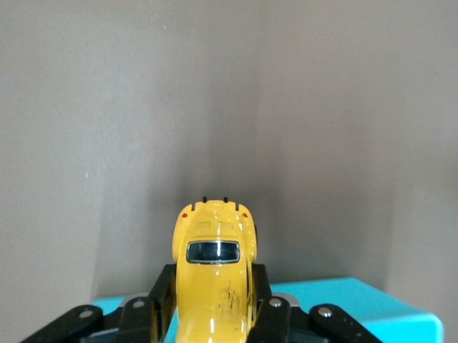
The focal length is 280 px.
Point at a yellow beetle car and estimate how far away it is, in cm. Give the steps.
Location: (213, 244)
Edges: (176, 270), (251, 270)
Span in the image = 251 − 176 = 75 px
True span ≈ 3.8 cm
Distance = focal length × true span ÷ span in the image = 280 × 3.8 ÷ 75 = 14.2 cm
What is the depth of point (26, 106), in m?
0.244
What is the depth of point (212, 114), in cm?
28.3
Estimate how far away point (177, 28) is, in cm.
27.0
